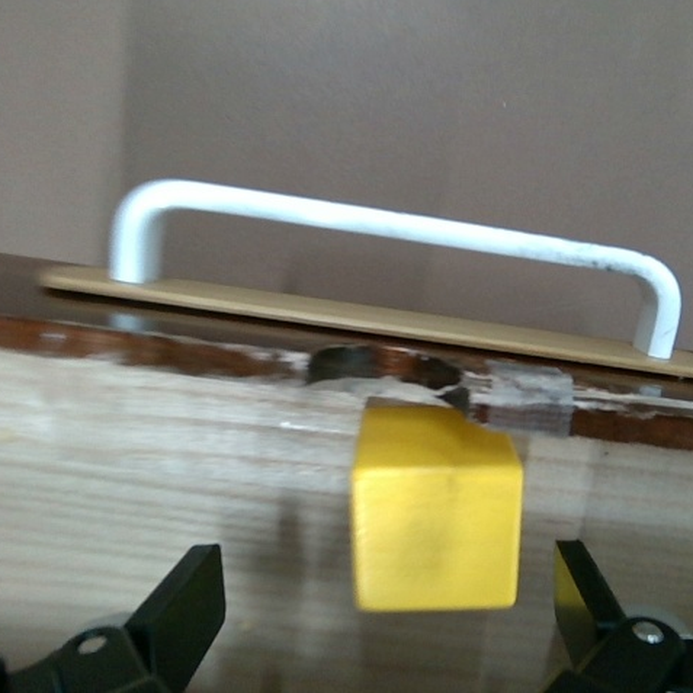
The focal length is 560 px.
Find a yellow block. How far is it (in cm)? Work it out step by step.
Pixel: (433, 507)
Edges: (349, 504), (521, 513)
Apparent size = sqrt((521 - 349)^2 + (513 - 504)^2) = 172 px
True size: about 4.7 cm
Distance from the camera = focal length * true size / apparent size = 560 * 4.7 / 172 = 15.3 cm
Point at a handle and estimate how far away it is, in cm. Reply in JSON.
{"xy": [394, 227], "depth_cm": 15.6}
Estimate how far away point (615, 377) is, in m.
0.15
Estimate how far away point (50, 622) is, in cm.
22.0
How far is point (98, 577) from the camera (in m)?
0.21
